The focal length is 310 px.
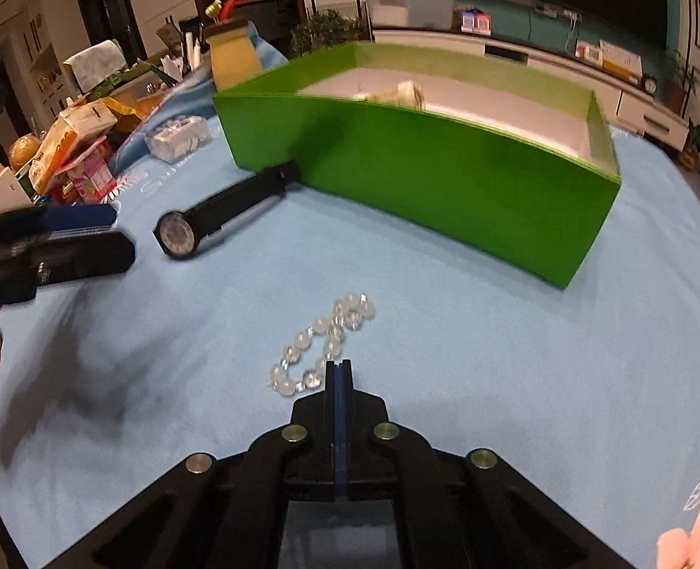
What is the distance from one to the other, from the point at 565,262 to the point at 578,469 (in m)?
0.100

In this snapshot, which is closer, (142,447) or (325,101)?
(142,447)

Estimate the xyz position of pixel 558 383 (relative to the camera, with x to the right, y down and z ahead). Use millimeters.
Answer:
(96, 45, 115)

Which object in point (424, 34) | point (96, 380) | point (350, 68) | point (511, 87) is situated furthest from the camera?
point (424, 34)

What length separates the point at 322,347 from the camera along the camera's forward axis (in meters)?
0.140

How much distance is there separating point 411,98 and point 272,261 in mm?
195

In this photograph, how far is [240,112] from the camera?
19.6cm

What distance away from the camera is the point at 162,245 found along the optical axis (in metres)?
0.182

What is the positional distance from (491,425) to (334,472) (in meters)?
0.076

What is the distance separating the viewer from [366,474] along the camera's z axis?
6.7cm

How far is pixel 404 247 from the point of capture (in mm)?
174

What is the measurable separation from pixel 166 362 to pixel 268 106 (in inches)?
6.60

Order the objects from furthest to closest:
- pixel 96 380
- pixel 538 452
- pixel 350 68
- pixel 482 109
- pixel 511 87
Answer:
1. pixel 350 68
2. pixel 482 109
3. pixel 511 87
4. pixel 96 380
5. pixel 538 452

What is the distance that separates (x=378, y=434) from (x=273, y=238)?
0.469 feet

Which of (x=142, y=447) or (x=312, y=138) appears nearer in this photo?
(x=142, y=447)

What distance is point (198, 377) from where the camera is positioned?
13.5 cm

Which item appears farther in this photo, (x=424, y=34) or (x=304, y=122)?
(x=424, y=34)

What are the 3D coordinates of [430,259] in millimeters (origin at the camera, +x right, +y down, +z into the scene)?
(44, -13, 167)

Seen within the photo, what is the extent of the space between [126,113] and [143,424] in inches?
17.32

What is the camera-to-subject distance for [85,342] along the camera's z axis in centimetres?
15.2

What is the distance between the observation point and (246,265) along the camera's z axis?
17.8 cm

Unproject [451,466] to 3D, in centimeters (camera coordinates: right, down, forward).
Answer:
(2.7, 4.8, 7.0)

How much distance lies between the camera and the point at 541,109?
22.9cm
